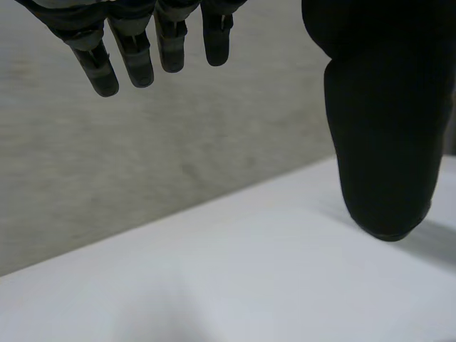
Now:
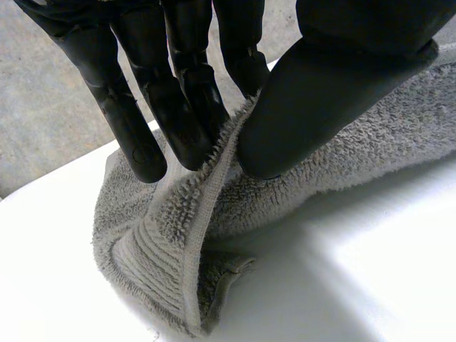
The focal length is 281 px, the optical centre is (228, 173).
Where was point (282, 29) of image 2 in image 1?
[242, 168]
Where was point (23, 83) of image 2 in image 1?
out of view
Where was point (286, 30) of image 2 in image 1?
[245, 169]
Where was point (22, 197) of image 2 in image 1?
out of view
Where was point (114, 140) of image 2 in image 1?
[68, 252]
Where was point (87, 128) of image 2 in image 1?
[43, 239]
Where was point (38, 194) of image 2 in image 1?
out of view
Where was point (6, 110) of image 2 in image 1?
out of view
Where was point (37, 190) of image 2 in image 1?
out of view
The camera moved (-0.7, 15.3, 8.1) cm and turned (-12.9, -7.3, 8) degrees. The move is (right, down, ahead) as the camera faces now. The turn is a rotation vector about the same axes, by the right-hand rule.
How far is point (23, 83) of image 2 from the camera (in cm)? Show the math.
Match in image 1: out of view, so can't triangulate
Depth by eye ≈ 55.2 cm
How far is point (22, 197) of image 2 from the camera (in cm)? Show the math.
Match in image 1: out of view, so can't triangulate
Depth by eye ≈ 52.5 cm
